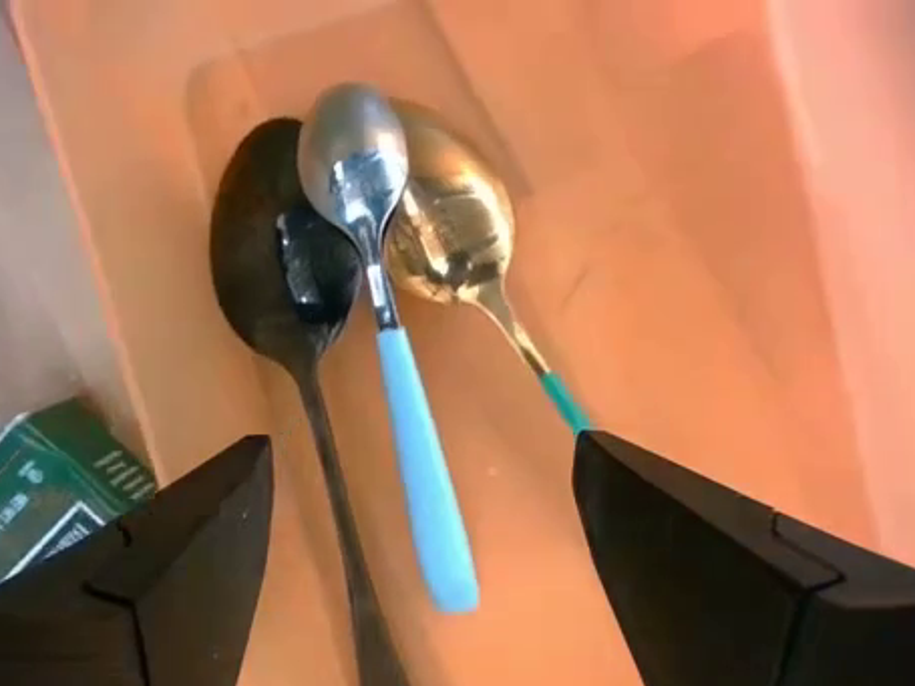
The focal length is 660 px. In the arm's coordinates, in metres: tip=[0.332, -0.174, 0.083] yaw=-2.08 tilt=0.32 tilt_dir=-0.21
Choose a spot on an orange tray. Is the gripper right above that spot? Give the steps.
Orange tray: at (682, 182)
Spot straight below the gripper: (441, 403)
Offset right in the image ~ 0.069 m
Offset up in the image ~ 0.066 m
Image right, in the arm's axes = (cos(yaw), sin(yaw)) = (cos(-2.08), sin(-2.08)) = (-0.487, -0.873)
Image up, in the arm's axes = (-sin(yaw), cos(yaw)) = (0.873, -0.487)
Move = offset right * image right + offset up * image up = 0.069 * (-0.487, -0.873) + 0.066 * (0.873, -0.487) = (0.024, -0.092) m
Goal = tip + move = (0.332, -0.174) + (0.024, -0.092) = (0.356, -0.266) m
Length of the move = sqrt(0.024**2 + (-0.092)**2) = 0.095 m
Lined up (within 0.02 m)? 0.095 >= 0.02, so no
